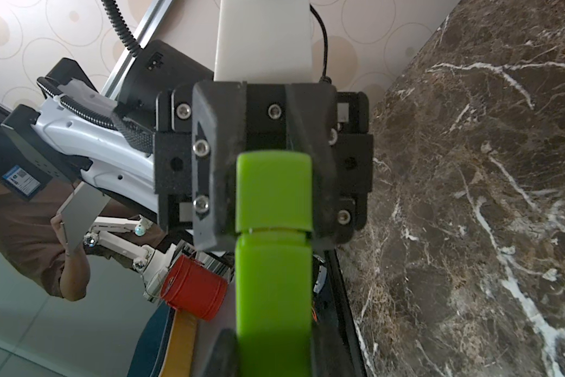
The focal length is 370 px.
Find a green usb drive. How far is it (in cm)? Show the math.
Location: (273, 243)
Edges: (236, 280), (311, 280)
Size in pixels = 311 - 236 = 75 px
Actual size ~ 1.8 cm
Distance from the camera = focal length * actual size / size in pixels = 370 * 1.8 / 75 = 8.9 cm
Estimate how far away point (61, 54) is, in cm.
70.8
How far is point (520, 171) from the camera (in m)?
0.341
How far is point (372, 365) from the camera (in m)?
0.368
